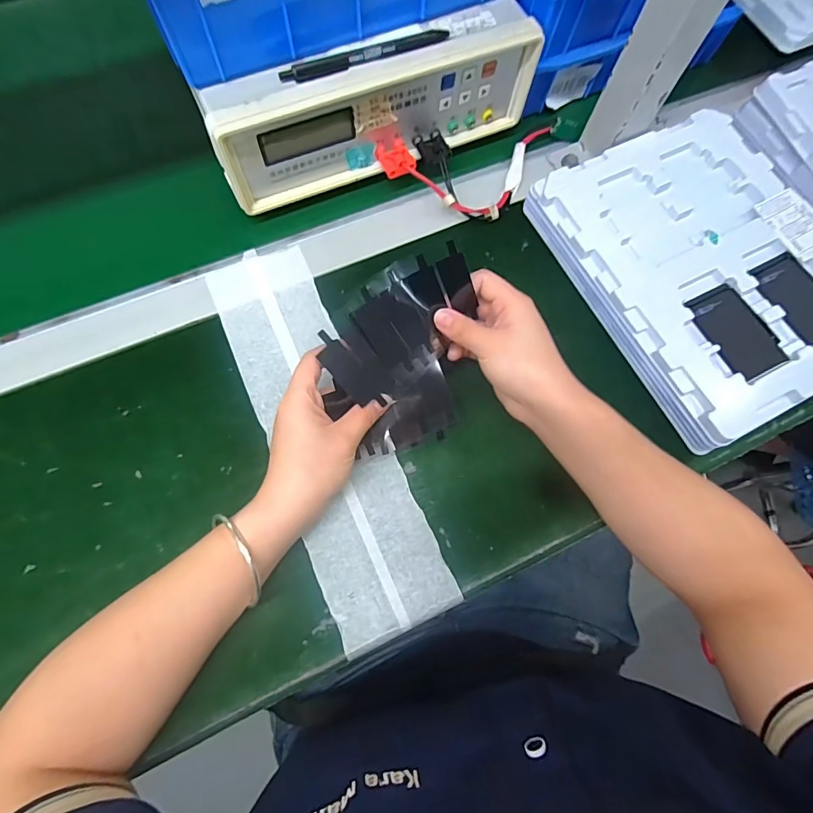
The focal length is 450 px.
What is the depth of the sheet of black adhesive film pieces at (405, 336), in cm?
33.5
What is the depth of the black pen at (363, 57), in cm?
35.2
